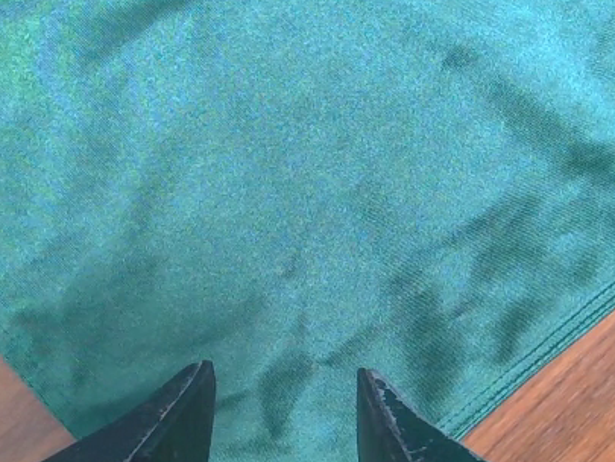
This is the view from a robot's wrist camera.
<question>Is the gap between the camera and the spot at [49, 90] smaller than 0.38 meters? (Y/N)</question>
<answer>Y</answer>
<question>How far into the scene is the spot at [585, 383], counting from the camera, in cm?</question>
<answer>22.4 centimeters</answer>
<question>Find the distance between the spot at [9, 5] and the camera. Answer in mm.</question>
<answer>174 millimeters</answer>
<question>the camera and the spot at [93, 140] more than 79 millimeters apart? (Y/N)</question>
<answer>Y</answer>
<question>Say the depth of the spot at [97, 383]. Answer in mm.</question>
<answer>189 millimeters</answer>
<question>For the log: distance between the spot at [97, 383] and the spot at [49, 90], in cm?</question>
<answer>9.1 centimeters</answer>
